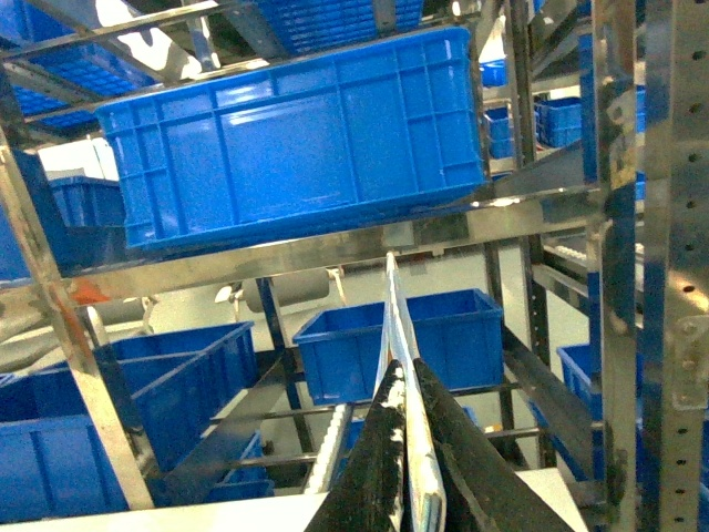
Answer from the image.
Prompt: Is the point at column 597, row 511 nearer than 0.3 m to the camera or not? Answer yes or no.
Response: No.

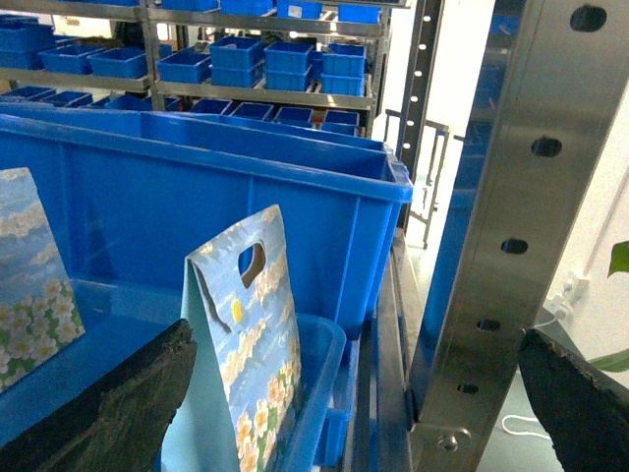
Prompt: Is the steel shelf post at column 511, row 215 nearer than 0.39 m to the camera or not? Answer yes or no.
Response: Yes.

